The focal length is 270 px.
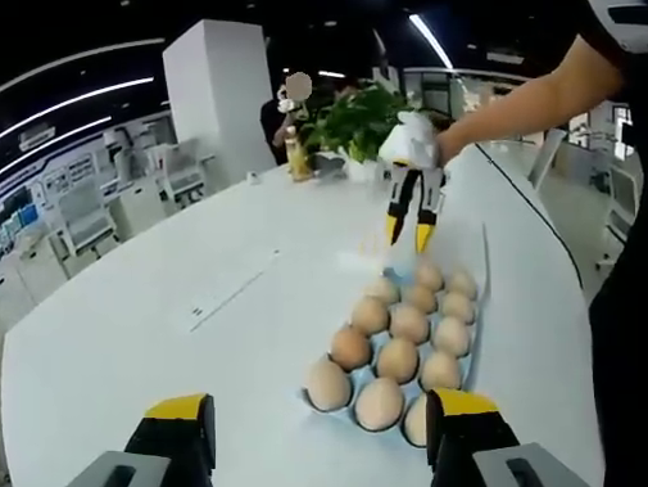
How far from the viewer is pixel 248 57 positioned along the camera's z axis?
277.6cm

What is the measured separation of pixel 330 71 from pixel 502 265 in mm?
5046

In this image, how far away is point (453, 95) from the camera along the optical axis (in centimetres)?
484.0

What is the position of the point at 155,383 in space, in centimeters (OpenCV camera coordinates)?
(-21.3, 17.2, 26.2)

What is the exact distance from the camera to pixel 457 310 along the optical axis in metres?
0.27

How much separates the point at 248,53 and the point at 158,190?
209.0 cm

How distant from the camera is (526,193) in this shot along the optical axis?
28.37 inches

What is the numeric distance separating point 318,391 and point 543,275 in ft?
1.37

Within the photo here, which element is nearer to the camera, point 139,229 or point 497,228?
point 497,228

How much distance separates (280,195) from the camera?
0.88 metres

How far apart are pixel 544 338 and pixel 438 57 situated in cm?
625.5

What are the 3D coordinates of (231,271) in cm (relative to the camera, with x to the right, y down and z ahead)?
(-17.1, 5.1, 48.4)

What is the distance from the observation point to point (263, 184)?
1.06 metres

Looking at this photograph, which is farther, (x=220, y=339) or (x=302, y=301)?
(x=302, y=301)

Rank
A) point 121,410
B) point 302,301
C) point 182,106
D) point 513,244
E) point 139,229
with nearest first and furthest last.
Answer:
point 121,410 < point 302,301 < point 513,244 < point 139,229 < point 182,106

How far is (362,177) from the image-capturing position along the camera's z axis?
88.6 centimetres

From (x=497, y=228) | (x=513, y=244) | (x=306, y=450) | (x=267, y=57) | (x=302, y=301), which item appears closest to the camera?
(x=306, y=450)

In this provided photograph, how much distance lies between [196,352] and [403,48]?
603.7cm

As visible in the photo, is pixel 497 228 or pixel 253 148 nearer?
pixel 497 228

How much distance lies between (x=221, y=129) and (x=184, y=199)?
93.1cm

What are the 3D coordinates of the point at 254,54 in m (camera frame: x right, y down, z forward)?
(-0.860, -2.476, 2.838)

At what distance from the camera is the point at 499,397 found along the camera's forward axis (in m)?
0.20

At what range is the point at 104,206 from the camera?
5.666 ft
